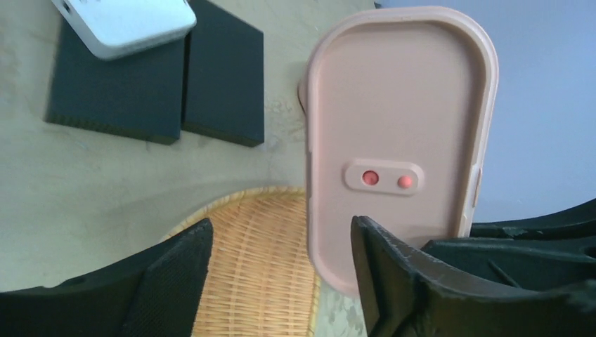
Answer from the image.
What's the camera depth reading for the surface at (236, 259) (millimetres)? 322 millimeters
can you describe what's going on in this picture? a dark gripper is at the bottom of the view, with a pale pink, rounded rectangular object between or near its fingers. below is a light surface with a woven basket, and two dark flat blocks sit at the upper left with a white object on top. the upper right is a plain bluish-grey area.
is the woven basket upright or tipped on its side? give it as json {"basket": "upright"}
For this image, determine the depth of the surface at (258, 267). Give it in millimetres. 342 millimeters
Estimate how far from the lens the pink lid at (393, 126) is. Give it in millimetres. 173 millimeters
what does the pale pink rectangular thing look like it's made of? plastic, by the look of it
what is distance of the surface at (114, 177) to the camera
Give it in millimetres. 264 millimeters
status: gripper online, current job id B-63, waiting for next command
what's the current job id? the current job id is B-63.
